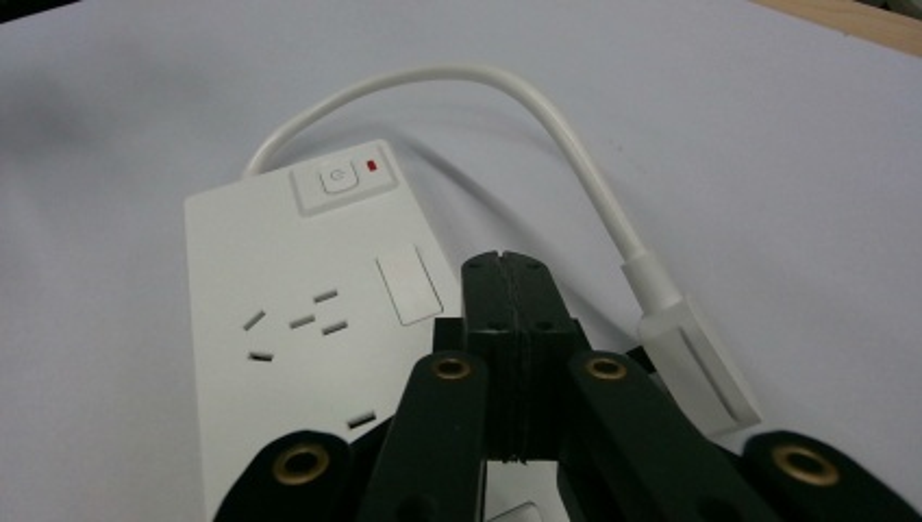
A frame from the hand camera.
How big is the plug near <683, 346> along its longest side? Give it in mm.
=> approx. 51 millimeters
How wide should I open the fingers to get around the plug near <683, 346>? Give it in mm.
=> approx. 17 millimeters
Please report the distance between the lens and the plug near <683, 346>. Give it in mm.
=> approx. 122 millimeters
